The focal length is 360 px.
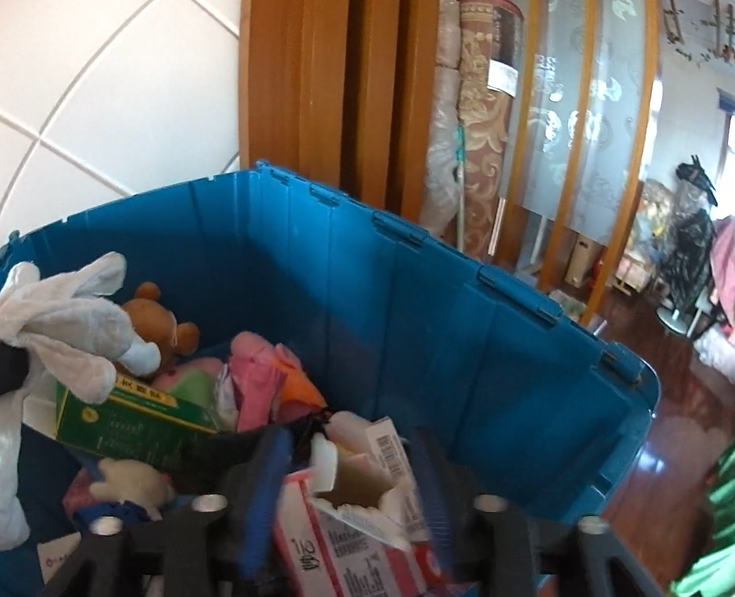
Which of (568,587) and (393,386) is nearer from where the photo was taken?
(568,587)

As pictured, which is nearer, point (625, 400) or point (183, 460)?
point (625, 400)

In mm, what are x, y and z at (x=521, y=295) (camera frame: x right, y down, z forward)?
(90, -4, 198)

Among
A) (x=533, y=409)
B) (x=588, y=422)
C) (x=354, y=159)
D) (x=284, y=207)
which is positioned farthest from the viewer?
(x=354, y=159)

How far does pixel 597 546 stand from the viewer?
0.169 ft

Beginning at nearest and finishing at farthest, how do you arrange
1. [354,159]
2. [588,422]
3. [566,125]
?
1. [588,422]
2. [354,159]
3. [566,125]

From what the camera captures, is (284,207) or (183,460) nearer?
(183,460)

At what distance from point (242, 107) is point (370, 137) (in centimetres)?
27.6

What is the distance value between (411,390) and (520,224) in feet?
3.36

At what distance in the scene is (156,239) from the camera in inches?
16.71

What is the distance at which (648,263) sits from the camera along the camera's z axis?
1.54 meters

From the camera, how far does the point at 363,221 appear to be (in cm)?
29.8

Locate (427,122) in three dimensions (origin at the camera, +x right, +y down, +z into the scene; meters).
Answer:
(0.148, -0.429, 0.790)

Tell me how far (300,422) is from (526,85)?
1090 mm

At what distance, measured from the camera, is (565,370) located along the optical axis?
7.10 inches

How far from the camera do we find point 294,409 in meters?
0.31

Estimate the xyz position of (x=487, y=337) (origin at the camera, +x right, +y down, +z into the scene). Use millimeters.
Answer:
(78, 24, 223)

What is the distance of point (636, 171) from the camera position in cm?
72.5

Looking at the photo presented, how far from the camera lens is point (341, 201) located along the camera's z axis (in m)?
0.32

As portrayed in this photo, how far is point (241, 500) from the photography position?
0.08 m

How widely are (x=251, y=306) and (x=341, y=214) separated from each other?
0.29 meters

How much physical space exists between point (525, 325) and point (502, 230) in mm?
1026

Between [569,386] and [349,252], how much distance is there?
0.22 metres
